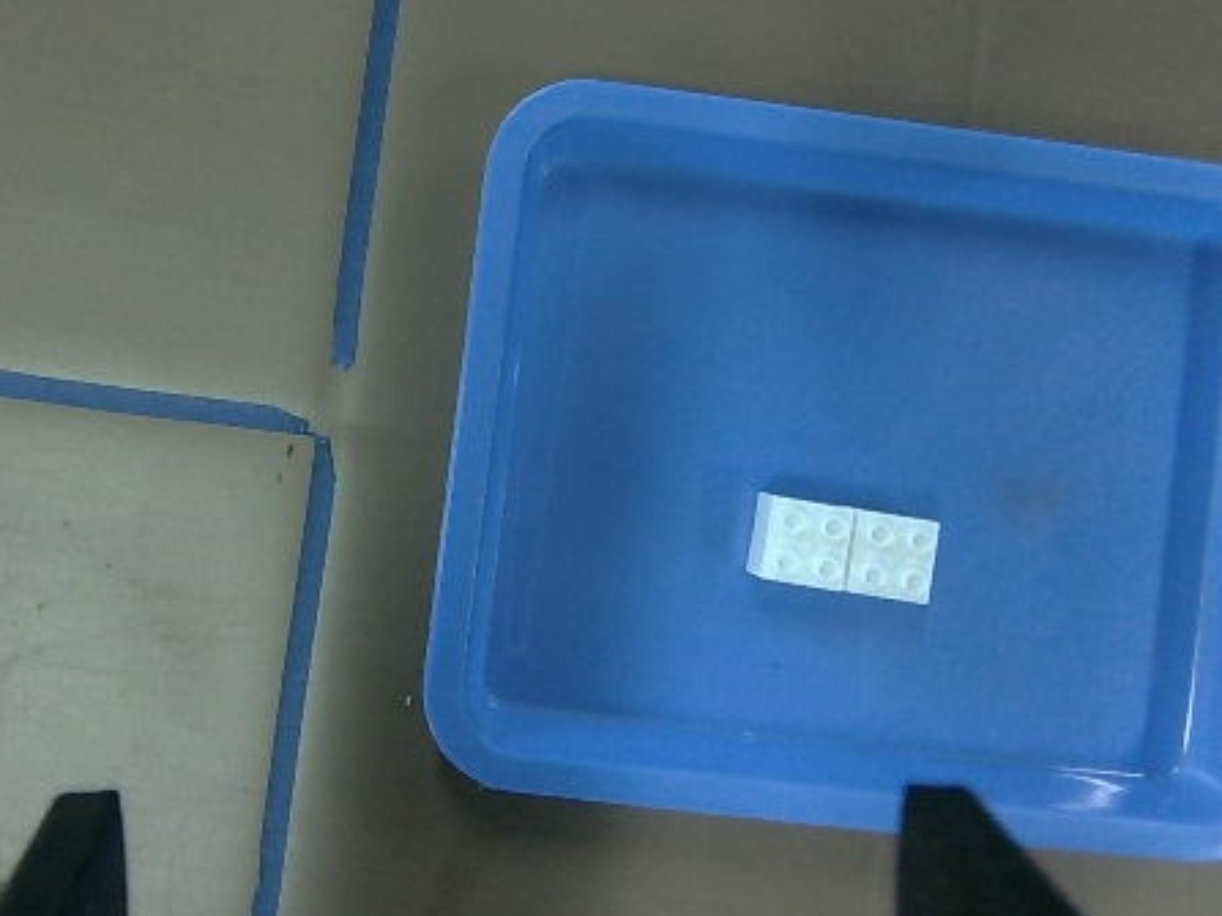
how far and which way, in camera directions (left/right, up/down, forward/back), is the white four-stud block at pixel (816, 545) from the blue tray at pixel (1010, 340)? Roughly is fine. left: 85 mm, down: 75 mm and back: 31 mm
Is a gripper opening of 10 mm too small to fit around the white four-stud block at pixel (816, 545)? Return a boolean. true
